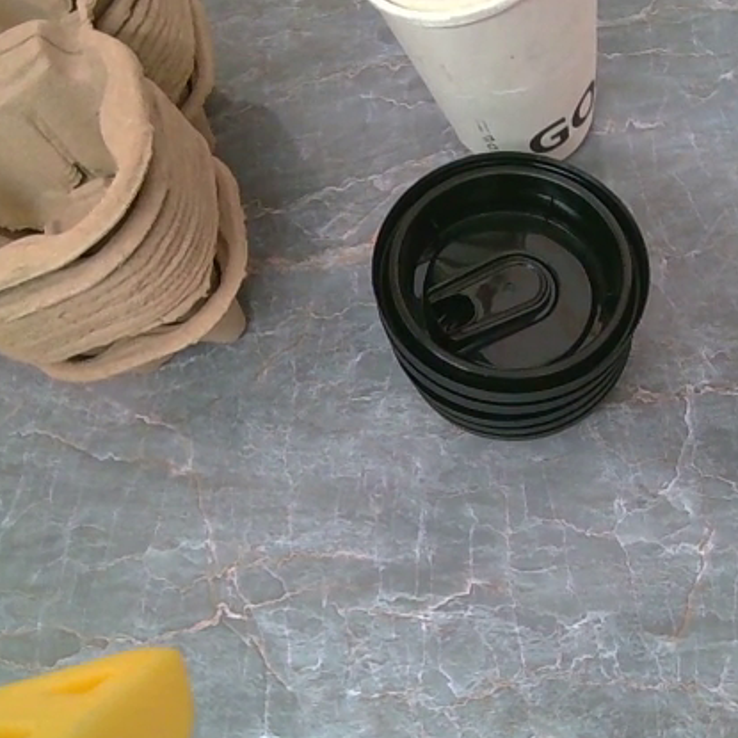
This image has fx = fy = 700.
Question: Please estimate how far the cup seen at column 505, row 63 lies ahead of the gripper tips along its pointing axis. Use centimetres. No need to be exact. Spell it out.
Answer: Twenty centimetres.

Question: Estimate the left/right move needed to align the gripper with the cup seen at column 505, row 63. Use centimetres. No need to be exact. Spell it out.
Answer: Right by one centimetre.

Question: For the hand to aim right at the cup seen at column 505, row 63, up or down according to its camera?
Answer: Up.

